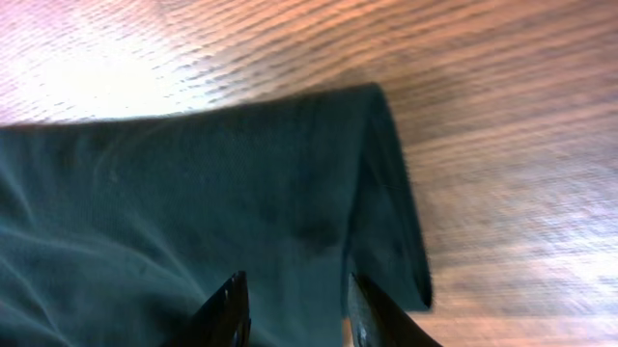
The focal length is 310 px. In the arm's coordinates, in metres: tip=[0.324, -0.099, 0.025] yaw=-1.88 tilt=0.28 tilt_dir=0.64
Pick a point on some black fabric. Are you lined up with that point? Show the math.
Black fabric: at (228, 220)
Going straight down, the gripper lands at: (321, 248)
Error right in the picture ≈ -0.036 m
Error up in the picture ≈ 0.010 m
Picture right, in the arm's axes = (cos(yaw), sin(yaw)) = (cos(-1.88), sin(-1.88)) = (-0.304, -0.953)
Picture up, in the arm's axes = (-sin(yaw), cos(yaw)) = (0.953, -0.304)
Move = error right * picture right + error up * picture up = -0.036 * (-0.304, -0.953) + 0.010 * (0.953, -0.304) = (0.020, 0.031) m
Target = tip + move = (0.324, -0.099) + (0.020, 0.031) = (0.344, -0.068) m
Length of the move = sqrt(0.020^2 + 0.031^2) = 0.037 m
Lined up (within 0.02 m)? 0.037 >= 0.02, so no
